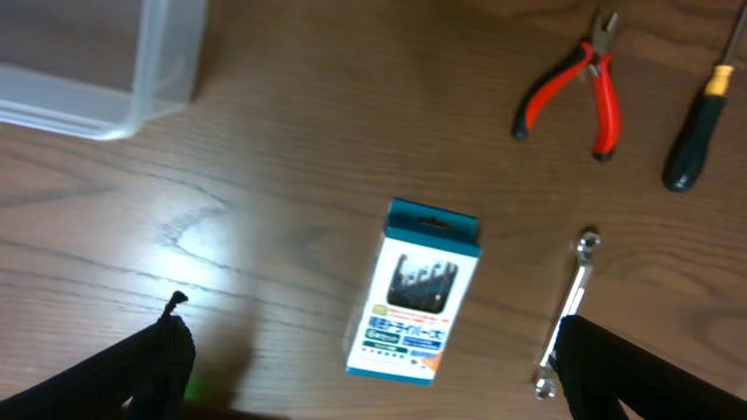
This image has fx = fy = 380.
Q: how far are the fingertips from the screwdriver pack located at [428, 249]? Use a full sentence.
Measured from the fingertips, the screwdriver pack located at [428, 249] is 7.8 inches away.

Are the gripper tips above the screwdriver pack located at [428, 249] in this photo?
No.

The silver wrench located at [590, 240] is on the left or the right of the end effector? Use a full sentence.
To center on the silver wrench located at [590, 240], the arm must translate right.

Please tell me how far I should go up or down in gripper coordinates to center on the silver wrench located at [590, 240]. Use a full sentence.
The TCP, moving up or down in the tool frame to center on the silver wrench located at [590, 240], needs to go 3.5 inches down.

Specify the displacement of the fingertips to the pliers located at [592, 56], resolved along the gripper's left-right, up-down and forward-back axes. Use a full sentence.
The end effector reaches the pliers located at [592, 56] with its fingertips after moving 6.4 inches right, 2.3 inches up and 9.0 inches forward.

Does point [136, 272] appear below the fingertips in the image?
No.

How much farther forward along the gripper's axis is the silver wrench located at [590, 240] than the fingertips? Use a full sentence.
Projected onto the approach axis, the distance from the fingertips to the silver wrench located at [590, 240] comes to 8.3 inches.

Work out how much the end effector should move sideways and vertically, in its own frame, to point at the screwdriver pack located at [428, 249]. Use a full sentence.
To center the screwdriver pack located at [428, 249] on the tool axis, the gripper moves 1.7 inches right and 3.0 inches down.

